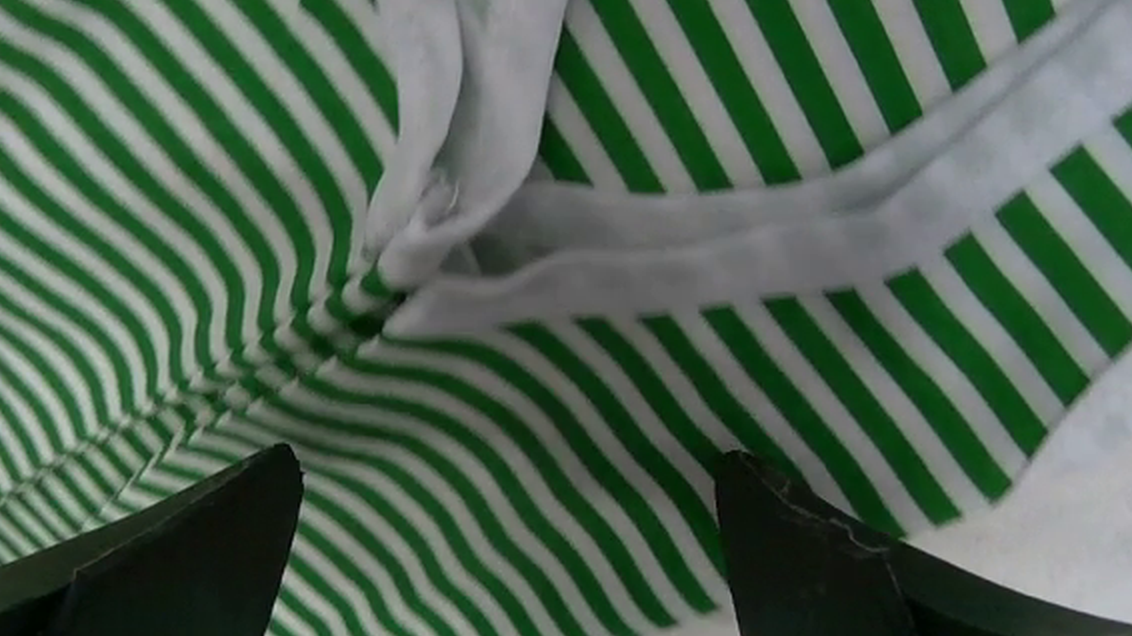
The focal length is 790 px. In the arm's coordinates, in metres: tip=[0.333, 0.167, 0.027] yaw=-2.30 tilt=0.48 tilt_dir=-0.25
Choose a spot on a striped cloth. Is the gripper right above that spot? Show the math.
Striped cloth: pixel (159, 111)
Where the gripper would land: (525, 433)
Gap right in the picture: about -0.068 m
Gap up in the picture: about 0.063 m
Picture right, in the arm's axes = (cos(yaw), sin(yaw)) = (cos(-2.30), sin(-2.30)) = (-0.666, -0.746)
Picture up, in the arm's axes = (-sin(yaw), cos(yaw)) = (0.746, -0.666)
Move = gap right * picture right + gap up * picture up = -0.068 * (-0.666, -0.746) + 0.063 * (0.746, -0.666) = (0.092, 0.009) m
Goal = tip + move = (0.333, 0.167) + (0.092, 0.009) = (0.425, 0.176) m
Distance to move = sqrt(0.092^2 + 0.009^2) = 0.092 m
Lined up (within 0.02 m)? 0.092 >= 0.02, so no
